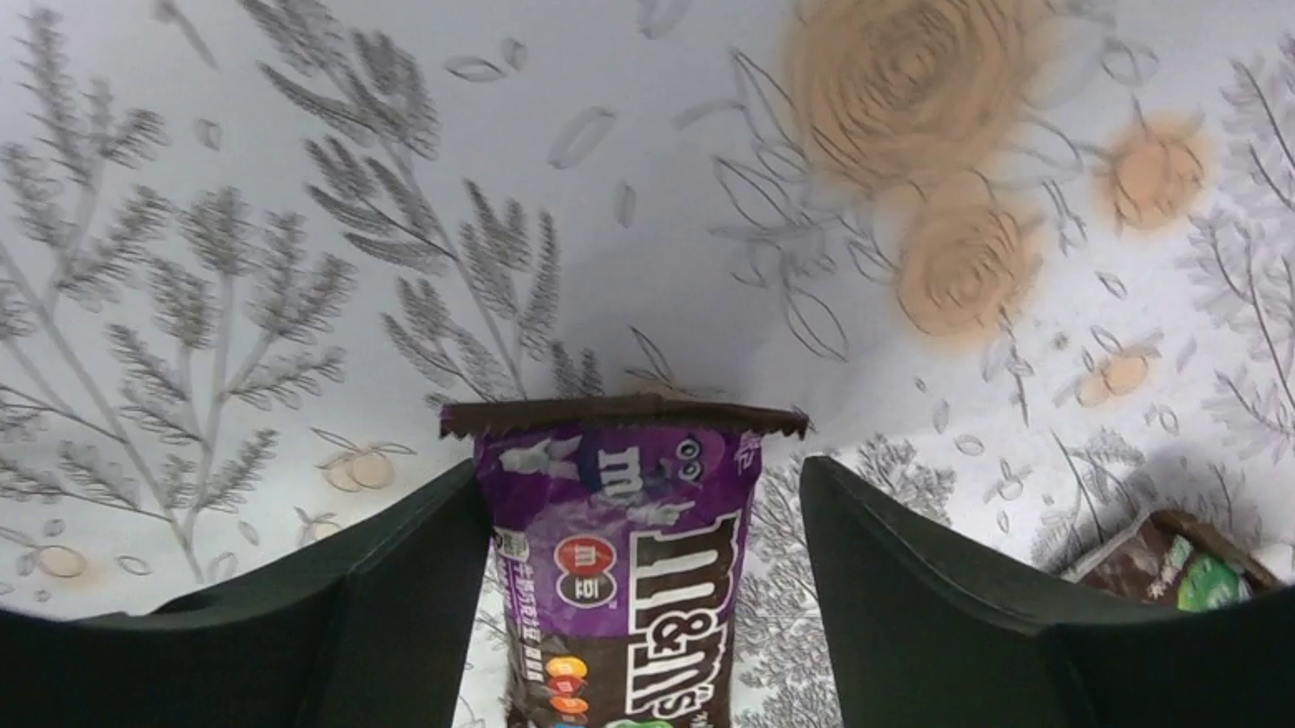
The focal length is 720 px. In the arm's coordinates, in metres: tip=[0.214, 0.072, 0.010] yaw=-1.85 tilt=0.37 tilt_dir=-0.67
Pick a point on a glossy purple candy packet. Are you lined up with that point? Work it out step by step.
Glossy purple candy packet: pixel (617, 632)
Spot straight below the gripper: (649, 462)
Error right in the image ≈ -0.009 m
Error up in the image ≈ -0.030 m
Image right, in the arm's axes = (cos(yaw), sin(yaw)) = (cos(-1.85), sin(-1.85)) = (-0.276, -0.961)
Image up, in the arm's axes = (-sin(yaw), cos(yaw)) = (0.961, -0.276)
Move = error right × image right + error up × image up = -0.009 × (-0.276, -0.961) + (-0.030) × (0.961, -0.276) = (-0.026, 0.017) m
New position = tip + move = (0.214, 0.072) + (-0.026, 0.017) = (0.188, 0.089) m
Distance to move = √((-0.026)² + 0.017²) = 0.031 m
Lined up (within 0.02 m)? 0.031 ≥ 0.02, so no
